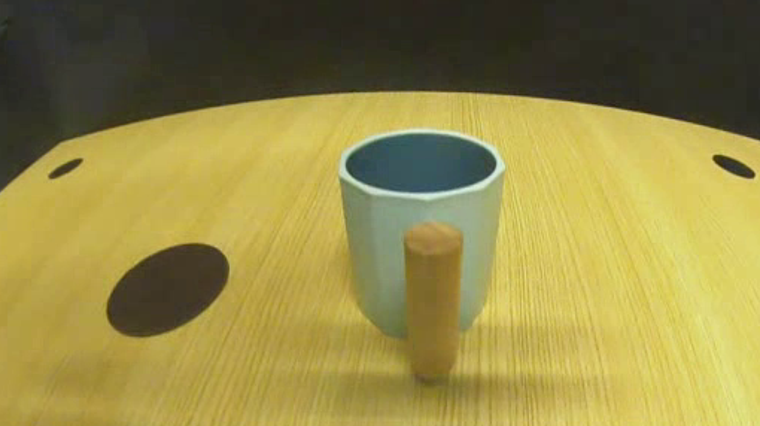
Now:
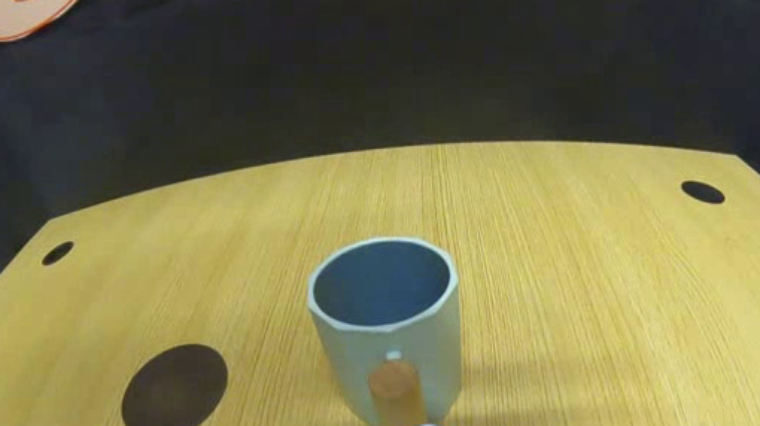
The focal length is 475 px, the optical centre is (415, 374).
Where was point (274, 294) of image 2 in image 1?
[287, 207]
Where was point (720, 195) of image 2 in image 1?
[750, 172]
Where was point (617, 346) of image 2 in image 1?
[651, 284]
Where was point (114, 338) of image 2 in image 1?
[110, 240]
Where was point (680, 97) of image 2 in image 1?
[718, 75]
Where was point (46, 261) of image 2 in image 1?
[53, 175]
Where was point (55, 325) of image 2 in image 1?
[51, 232]
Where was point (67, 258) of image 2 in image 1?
[74, 173]
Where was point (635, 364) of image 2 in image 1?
[669, 303]
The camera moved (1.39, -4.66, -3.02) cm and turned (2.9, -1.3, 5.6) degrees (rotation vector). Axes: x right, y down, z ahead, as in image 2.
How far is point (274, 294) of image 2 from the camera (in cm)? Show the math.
In image 1: (287, 207)
Lens distortion: too large to triangulate
Estimated depth ~ 38.0 cm
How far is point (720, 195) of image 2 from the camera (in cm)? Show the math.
In image 1: (750, 172)
Lens distortion: too large to triangulate
Estimated depth ~ 44.6 cm
